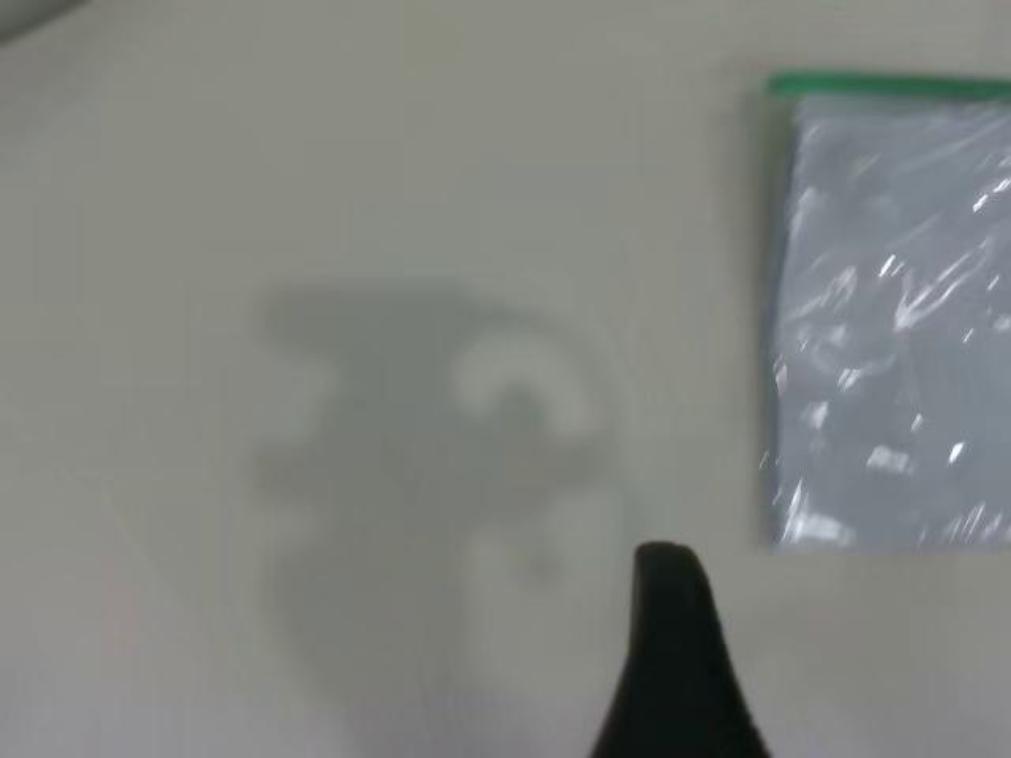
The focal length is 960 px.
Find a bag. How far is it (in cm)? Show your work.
Position in the image: (901, 316)
Edges: (884, 75), (884, 550)
Size in the image = 550 - 75 = 475 px
Actual size ≈ 24.0 cm
Distance = focal length · actual size / size in the image = 960 · 24.0 / 475 = 48.5 cm
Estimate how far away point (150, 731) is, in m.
0.46
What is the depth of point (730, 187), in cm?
48.3
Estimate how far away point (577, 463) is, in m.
0.48
